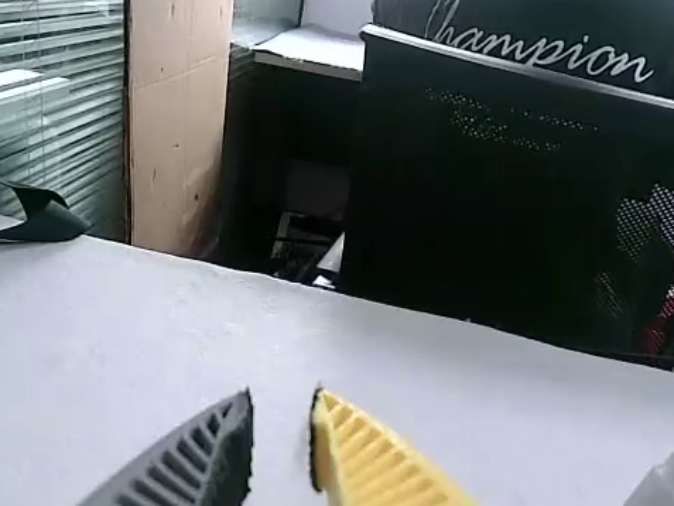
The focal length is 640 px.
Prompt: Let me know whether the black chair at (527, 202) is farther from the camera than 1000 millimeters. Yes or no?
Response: no

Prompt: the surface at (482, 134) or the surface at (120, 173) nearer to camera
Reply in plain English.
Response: The surface at (482, 134), by the look of it.

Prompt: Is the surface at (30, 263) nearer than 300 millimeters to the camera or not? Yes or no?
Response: no

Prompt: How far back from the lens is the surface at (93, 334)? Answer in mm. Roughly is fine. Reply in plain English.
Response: Its depth is about 403 millimeters.

